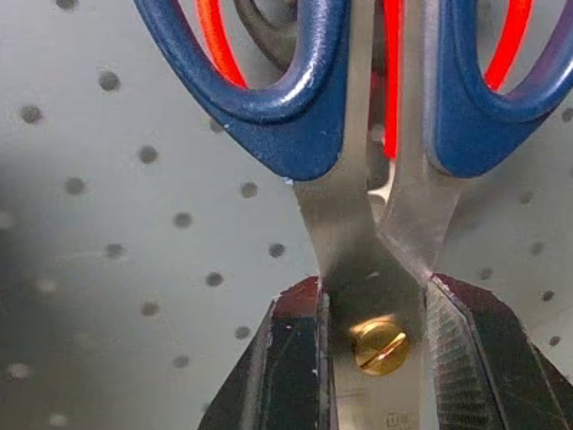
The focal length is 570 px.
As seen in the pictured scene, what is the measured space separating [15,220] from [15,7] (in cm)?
6.2

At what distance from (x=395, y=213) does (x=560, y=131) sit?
0.150 m

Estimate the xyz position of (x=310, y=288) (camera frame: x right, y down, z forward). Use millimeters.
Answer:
(4, 12, 92)

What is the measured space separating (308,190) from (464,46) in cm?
3.0

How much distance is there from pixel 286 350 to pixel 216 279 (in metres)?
0.129

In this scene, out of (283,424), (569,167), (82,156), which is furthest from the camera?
(569,167)

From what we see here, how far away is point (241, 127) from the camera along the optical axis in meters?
0.079

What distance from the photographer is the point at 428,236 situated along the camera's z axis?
9.3cm

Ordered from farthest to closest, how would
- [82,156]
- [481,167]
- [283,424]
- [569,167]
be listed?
[569,167], [82,156], [481,167], [283,424]

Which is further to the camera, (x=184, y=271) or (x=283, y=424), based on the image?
(x=184, y=271)

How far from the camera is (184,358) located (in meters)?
0.208

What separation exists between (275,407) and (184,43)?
0.048 m

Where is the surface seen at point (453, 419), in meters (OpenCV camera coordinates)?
(0.024, 0.030, 0.080)

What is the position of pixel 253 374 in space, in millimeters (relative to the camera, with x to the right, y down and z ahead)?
(-4, 21, 72)

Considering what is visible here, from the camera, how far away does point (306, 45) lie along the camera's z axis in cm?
7.4

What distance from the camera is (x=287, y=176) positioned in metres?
0.084

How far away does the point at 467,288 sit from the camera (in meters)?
0.091

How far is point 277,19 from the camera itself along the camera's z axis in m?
0.166

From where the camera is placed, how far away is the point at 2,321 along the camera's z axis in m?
0.191

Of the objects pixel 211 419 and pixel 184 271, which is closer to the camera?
pixel 211 419

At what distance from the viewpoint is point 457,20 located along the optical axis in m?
0.077

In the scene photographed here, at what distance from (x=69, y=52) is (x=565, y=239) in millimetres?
194

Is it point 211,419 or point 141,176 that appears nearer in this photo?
point 211,419
